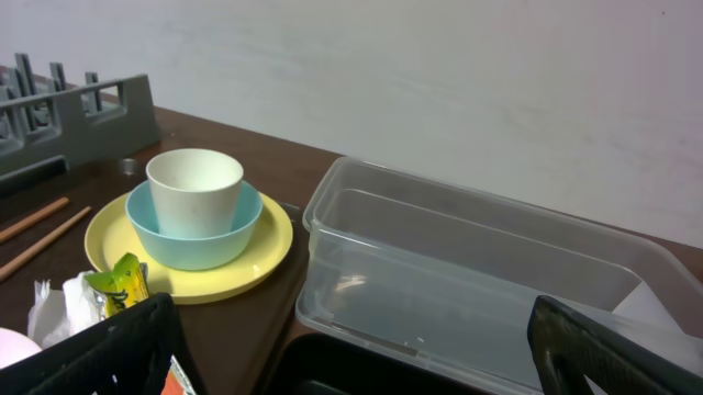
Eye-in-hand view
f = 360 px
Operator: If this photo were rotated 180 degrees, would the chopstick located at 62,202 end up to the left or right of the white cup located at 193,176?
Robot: Right
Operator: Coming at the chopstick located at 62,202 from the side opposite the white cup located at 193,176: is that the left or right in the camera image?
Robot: Left
